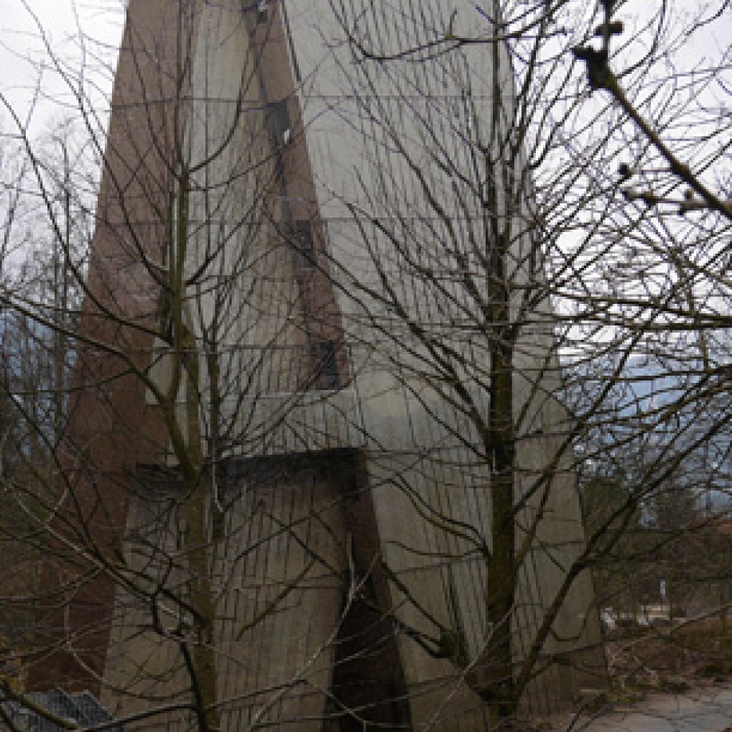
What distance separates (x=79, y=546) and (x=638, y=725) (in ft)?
42.8

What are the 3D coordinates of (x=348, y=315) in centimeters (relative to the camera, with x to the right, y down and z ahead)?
(-8, -22, 596)

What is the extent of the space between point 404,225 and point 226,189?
1382mm

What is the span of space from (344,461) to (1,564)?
25.5 feet

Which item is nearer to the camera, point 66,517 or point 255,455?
point 66,517

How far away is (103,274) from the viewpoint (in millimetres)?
6522

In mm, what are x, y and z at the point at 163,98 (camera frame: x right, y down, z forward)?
(-998, -1320, 6709)

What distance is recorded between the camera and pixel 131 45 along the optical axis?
258 inches

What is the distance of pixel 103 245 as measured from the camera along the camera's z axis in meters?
9.89

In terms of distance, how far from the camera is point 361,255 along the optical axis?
37.2 ft

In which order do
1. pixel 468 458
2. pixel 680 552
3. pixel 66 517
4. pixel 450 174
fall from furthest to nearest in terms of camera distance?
pixel 680 552 → pixel 468 458 → pixel 450 174 → pixel 66 517

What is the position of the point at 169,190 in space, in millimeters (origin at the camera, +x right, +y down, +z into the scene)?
(-876, -786, 6103)

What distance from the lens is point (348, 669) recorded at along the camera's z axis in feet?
52.5

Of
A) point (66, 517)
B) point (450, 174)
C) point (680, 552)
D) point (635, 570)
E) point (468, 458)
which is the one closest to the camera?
point (66, 517)

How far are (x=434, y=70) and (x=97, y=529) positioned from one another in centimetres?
429

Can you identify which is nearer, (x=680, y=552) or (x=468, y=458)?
(x=468, y=458)

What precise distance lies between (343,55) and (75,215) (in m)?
7.58

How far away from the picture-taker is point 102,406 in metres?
13.3

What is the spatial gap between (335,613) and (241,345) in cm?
912

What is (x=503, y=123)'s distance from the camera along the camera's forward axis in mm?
8738

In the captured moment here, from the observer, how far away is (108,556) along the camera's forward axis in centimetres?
648

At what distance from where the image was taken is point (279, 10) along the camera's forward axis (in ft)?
45.3

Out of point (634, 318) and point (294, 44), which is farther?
point (294, 44)
